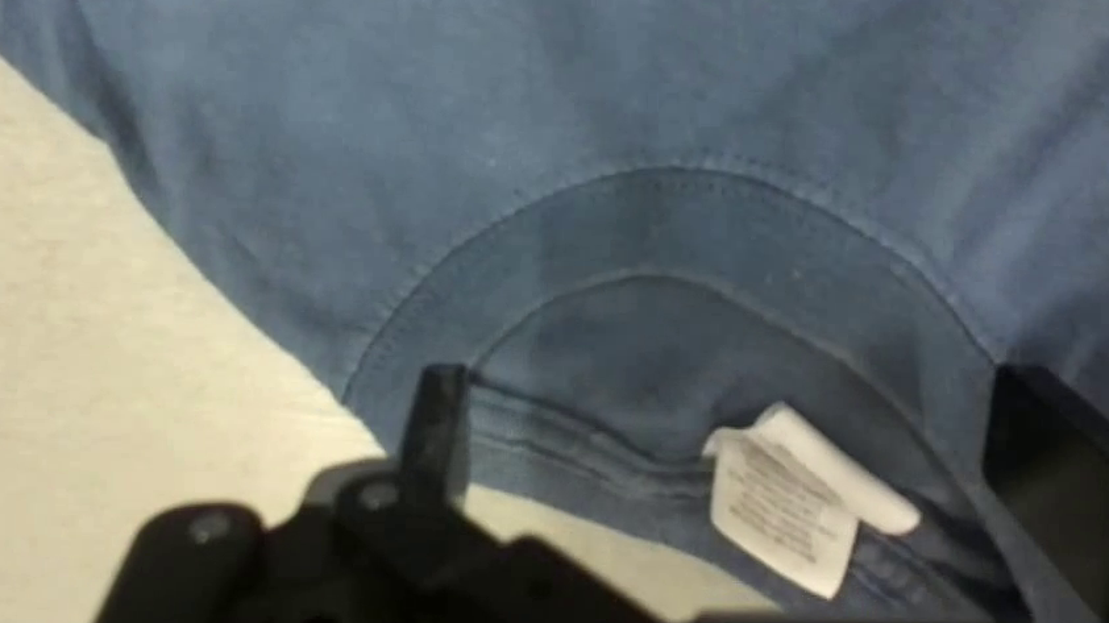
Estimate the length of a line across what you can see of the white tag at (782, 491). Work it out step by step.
Real size ≈ 3.1 cm
Edges: (711, 436), (853, 546)
Size in pixels = √((853 - 711)² + (546 - 436)²) = 180 px
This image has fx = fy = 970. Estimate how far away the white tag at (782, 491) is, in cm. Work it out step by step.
Depth = focal length × real size / size in pixels = 970 × 3.1 / 180 = 16.7 cm
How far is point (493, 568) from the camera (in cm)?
9.4
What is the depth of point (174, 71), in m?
0.18
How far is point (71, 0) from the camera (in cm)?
17.7
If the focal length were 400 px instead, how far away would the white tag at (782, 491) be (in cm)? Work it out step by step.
Depth = focal length × real size / size in pixels = 400 × 3.1 / 180 = 6.9 cm
